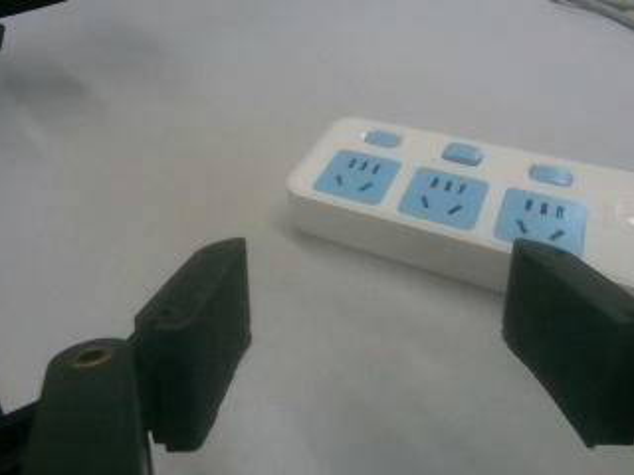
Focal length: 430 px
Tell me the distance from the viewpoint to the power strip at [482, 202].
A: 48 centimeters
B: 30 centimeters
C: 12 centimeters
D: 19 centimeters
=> D: 19 centimeters
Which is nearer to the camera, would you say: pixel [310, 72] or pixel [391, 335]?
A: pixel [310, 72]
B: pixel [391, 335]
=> B: pixel [391, 335]
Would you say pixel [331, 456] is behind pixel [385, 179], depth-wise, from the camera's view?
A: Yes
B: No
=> B: No
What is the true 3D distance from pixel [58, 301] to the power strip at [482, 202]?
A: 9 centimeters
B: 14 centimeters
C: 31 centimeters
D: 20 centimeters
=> D: 20 centimeters
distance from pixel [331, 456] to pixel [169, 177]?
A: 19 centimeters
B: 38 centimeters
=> A: 19 centimeters
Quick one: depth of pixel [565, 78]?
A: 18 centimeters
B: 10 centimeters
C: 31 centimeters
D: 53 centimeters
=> C: 31 centimeters
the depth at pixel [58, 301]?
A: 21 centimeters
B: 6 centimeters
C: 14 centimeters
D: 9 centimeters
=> A: 21 centimeters
